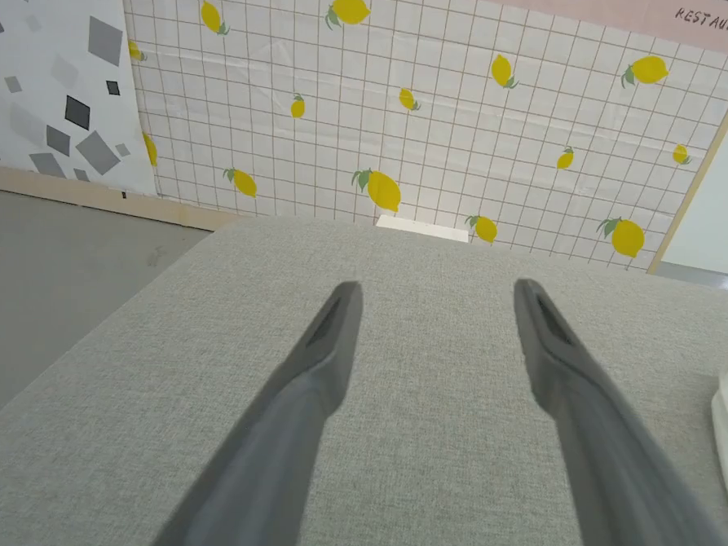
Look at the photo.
From the viewpoint, the surface at (123, 222) is farther than the surface at (540, 142) by approximately 33.0 centimeters.
